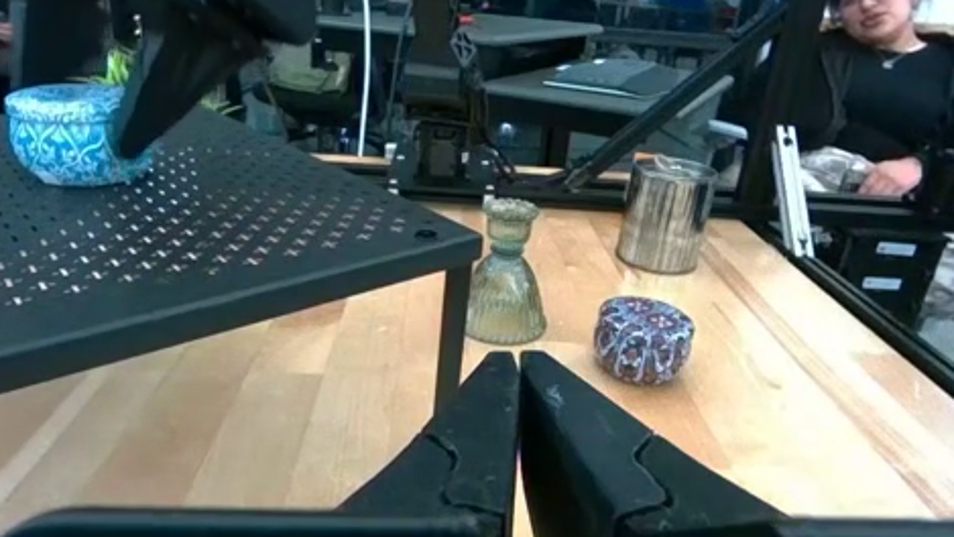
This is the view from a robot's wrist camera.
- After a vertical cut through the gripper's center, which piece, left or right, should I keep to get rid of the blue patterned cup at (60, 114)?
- Right.
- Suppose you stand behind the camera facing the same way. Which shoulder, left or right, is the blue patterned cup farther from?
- Right.
